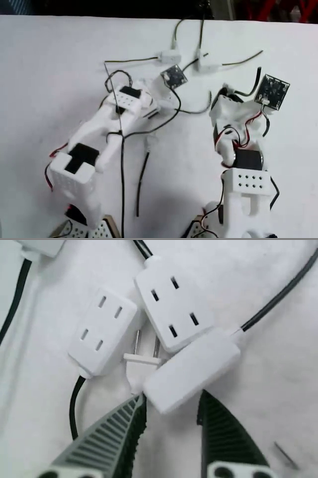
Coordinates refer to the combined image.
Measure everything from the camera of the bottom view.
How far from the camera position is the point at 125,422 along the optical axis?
0.104 m

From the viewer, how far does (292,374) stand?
0.112m

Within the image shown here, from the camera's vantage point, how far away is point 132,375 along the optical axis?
0.123 m

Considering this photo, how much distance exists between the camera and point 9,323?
0.155m

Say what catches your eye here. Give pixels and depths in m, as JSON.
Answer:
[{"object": "loose two-prong plug", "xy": [141, 359], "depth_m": 0.121}, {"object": "white block", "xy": [191, 369], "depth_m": 0.107}]

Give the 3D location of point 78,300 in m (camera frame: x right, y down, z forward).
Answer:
(-0.048, -0.035, 0.143)

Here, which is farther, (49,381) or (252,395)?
(49,381)

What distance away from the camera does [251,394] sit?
0.387ft

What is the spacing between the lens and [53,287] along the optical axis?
0.146m

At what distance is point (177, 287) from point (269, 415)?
0.262ft

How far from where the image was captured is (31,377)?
15.3 centimetres

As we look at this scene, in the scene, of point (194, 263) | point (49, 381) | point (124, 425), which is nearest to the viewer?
point (124, 425)

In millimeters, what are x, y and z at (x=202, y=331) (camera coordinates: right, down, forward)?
(23, -12, 105)

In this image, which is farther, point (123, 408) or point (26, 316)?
point (26, 316)

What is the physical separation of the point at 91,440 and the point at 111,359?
0.045 m

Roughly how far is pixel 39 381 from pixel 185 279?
11.4 centimetres

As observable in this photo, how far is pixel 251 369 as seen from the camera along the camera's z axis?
11.7 centimetres

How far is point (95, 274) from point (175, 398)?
90 mm
